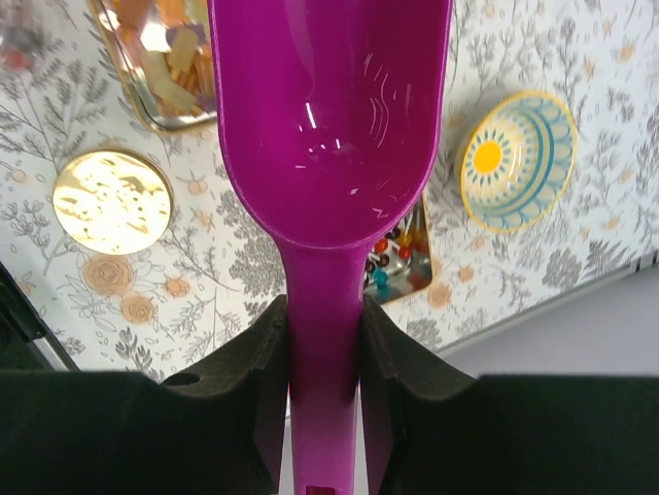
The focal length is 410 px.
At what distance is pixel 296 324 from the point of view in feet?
0.39

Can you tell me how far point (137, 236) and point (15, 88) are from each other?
127mm

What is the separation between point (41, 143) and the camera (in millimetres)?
291

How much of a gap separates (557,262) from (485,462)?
1.723ft

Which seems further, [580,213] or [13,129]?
[580,213]

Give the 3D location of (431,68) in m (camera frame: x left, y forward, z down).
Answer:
(-0.026, 0.103, -0.047)

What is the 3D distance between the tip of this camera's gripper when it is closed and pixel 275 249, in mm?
233

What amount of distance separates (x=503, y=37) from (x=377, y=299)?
270 mm

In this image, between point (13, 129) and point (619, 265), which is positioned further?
point (619, 265)

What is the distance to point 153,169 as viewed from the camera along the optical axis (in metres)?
0.31

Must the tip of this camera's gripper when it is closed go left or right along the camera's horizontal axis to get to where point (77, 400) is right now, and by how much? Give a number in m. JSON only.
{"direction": "left", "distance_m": 0.019}

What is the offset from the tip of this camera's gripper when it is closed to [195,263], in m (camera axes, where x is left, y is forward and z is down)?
(0.118, 0.209, -0.009)

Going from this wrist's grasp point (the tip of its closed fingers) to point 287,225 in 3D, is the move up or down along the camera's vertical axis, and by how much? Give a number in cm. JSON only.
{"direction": "up", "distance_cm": 2.6}

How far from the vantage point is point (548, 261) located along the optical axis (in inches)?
19.10

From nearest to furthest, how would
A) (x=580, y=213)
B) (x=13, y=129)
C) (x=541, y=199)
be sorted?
(x=13, y=129), (x=541, y=199), (x=580, y=213)

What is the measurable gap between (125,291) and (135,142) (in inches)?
5.03

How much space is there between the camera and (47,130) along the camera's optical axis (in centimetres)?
28.9

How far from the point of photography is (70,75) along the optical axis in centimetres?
28.1

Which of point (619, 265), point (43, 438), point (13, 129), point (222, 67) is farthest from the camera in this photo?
point (619, 265)

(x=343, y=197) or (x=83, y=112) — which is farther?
(x=83, y=112)

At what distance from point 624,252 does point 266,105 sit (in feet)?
1.88

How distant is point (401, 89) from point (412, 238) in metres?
0.30

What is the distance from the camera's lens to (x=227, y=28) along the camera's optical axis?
104mm

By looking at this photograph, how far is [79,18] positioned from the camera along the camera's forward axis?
27.0 cm

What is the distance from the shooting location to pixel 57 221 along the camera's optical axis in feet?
1.02

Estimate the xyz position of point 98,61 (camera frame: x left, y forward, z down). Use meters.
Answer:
(0.164, 0.283, -0.135)

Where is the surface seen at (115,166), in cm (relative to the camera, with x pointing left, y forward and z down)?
(16.0, 30.1, -6.4)
